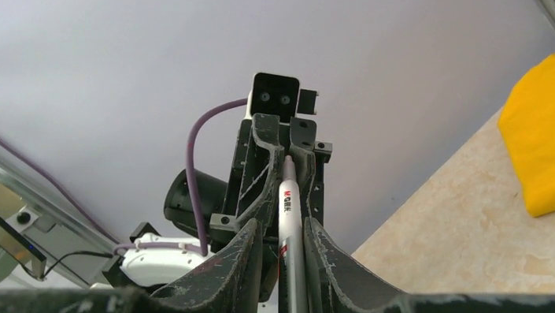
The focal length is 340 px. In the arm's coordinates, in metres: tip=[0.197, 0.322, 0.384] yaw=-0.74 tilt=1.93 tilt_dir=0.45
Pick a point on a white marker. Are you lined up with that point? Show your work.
White marker: at (291, 249)
Going straight down, the gripper lands at: (284, 224)
Gap right in the image ≈ 0.002 m
Gap up in the image ≈ -0.020 m
Image right, in the arm's axes = (cos(yaw), sin(yaw)) = (cos(-0.74), sin(-0.74)) = (0.738, -0.674)
Image up, in the arm's axes = (-sin(yaw), cos(yaw)) = (0.674, 0.738)
Move = gap right × image right + gap up × image up = 0.002 × (0.738, -0.674) + (-0.020) × (0.674, 0.738) = (-0.012, -0.016) m
New position = tip + move = (0.197, 0.322) + (-0.012, -0.016) = (0.185, 0.306) m
Length of the move = √((-0.012)² + (-0.016)²) = 0.02000 m
Lined up (within 0.02 m)? 0.02000 ≥ 0.02, so no
